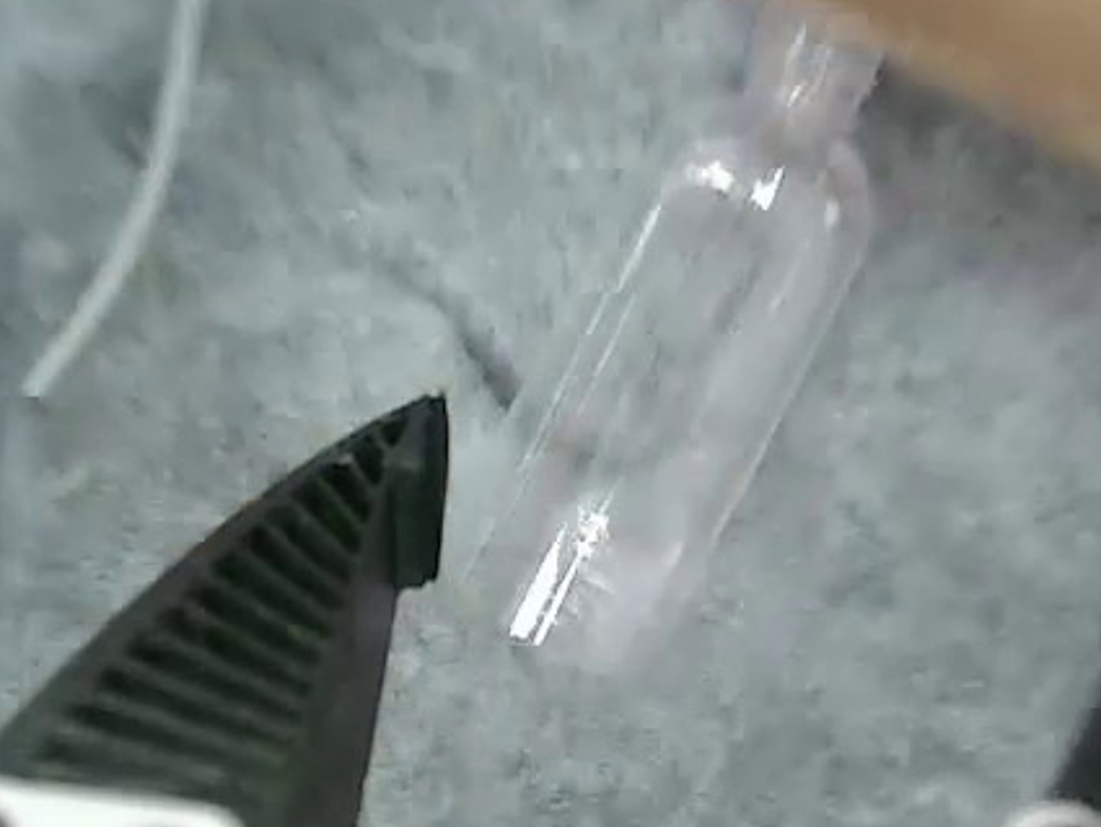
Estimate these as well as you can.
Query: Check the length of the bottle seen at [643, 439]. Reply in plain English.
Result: Roughly 5 inches at its longest.
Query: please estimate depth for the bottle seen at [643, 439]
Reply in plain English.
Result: Somewhere near 9 inches.
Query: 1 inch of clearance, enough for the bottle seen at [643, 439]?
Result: no
